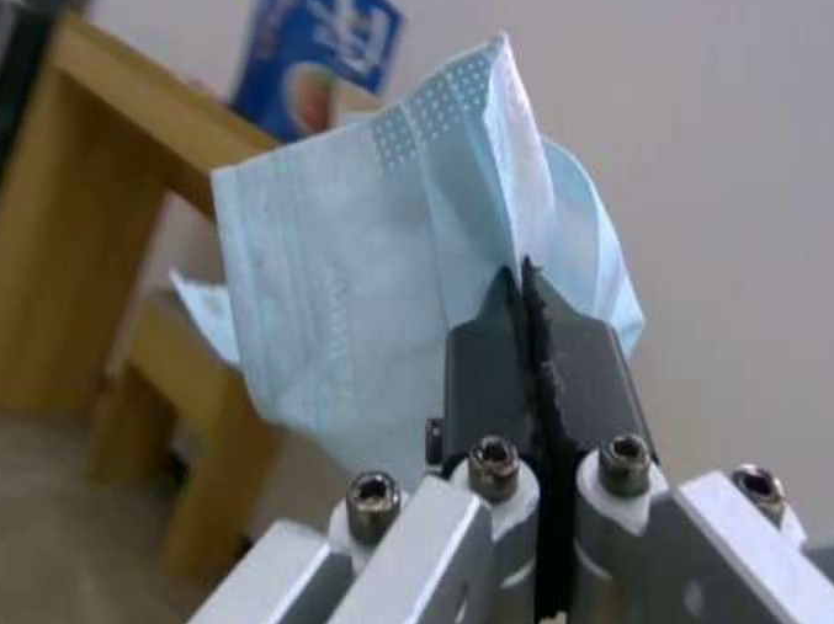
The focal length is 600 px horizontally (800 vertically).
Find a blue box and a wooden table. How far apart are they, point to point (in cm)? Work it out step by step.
Blue box: at (318, 26), depth ~ 110.4 cm
Wooden table: at (70, 190), depth ~ 146.2 cm
Difference in the image plane ~ 72.0 cm
Depth difference = 146.2 - 110.4 = 35.8 cm
Distance = sqrt(difference in the image plane**2 + depth difference**2) = sqrt(72.0**2 + 35.8**2) = 80.4 cm
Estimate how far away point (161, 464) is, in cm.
157.4
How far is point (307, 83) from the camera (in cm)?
111.1
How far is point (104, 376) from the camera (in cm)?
164.6
